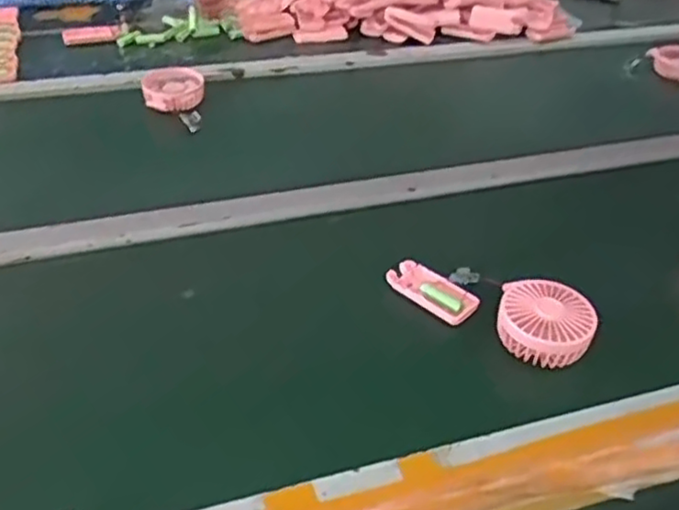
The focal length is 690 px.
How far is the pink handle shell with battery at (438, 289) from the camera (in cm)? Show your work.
Endpoints: (390, 268), (470, 316)
Actual span ≈ 9.7 cm
Span in pixels = √((470 - 390)² + (316 - 268)²) = 93 px
Depth = focal length × actual span / span in pixels = 690 × 9.7 / 93 = 72.0 cm
